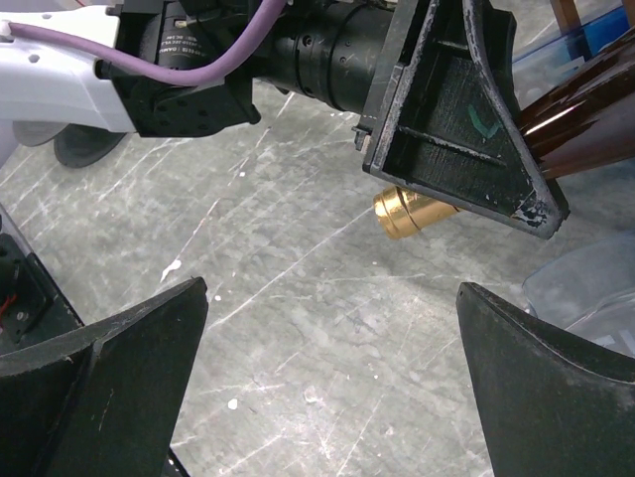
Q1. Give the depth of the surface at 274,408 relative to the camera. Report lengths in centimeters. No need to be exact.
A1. 38 centimeters.

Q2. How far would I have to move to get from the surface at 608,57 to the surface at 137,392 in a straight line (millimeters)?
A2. 226 millimeters.

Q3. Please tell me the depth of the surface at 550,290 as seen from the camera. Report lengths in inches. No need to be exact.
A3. 11 inches.

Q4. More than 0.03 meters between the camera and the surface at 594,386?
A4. Yes.

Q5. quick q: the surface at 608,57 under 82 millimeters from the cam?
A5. No.

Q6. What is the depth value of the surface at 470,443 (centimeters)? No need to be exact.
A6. 30 centimeters.

